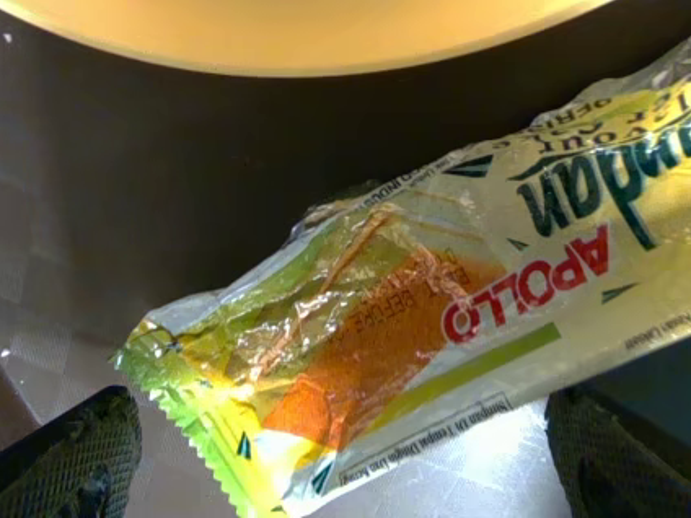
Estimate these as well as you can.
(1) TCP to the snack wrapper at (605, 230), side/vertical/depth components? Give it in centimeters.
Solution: 4.1 to the right, 3.7 up and 0.1 forward
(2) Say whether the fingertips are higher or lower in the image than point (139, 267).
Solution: lower
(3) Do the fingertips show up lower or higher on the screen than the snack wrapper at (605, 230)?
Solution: lower
